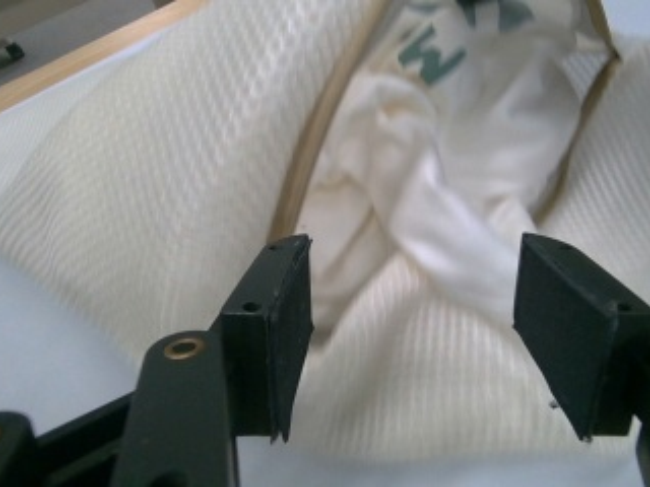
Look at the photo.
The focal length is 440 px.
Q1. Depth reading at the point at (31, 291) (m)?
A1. 0.229 m

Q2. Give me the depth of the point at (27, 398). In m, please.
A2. 0.194 m

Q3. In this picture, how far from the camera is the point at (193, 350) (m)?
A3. 0.064 m

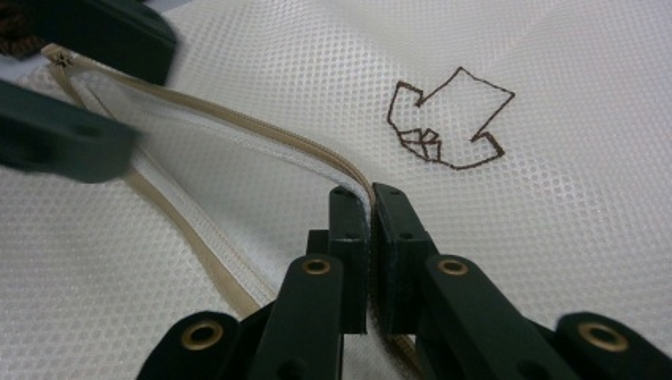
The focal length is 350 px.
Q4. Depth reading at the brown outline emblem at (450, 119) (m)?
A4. 0.167 m

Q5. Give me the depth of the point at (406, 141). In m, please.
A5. 0.161 m

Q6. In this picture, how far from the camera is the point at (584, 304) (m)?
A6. 0.123 m

